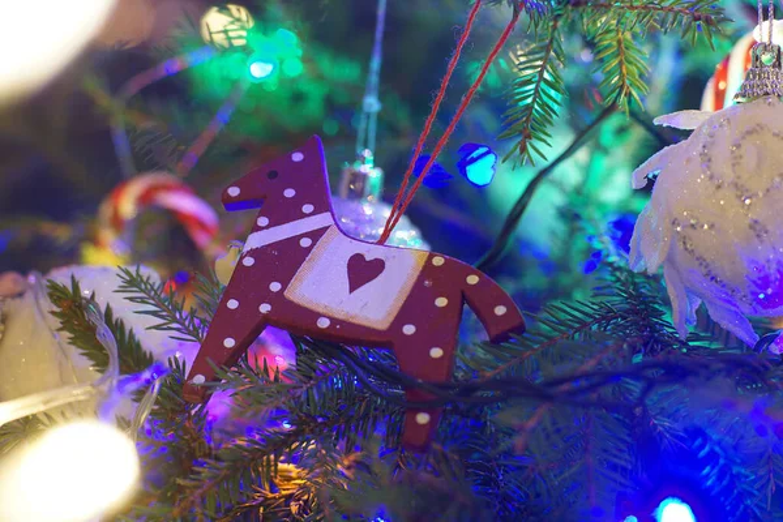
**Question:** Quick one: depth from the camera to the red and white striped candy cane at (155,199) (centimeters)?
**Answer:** Roughly 41.8 centimeters from the viewpoint.

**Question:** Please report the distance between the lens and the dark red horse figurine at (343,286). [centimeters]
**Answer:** It's roughly 24.9 centimeters from the lens.

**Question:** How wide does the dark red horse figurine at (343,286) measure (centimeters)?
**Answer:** About 6.9 centimeters.

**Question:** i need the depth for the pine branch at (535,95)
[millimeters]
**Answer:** Around 265 millimeters.

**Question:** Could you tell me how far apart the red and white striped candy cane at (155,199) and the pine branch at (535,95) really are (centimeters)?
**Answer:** Just about 19.8 centimeters.

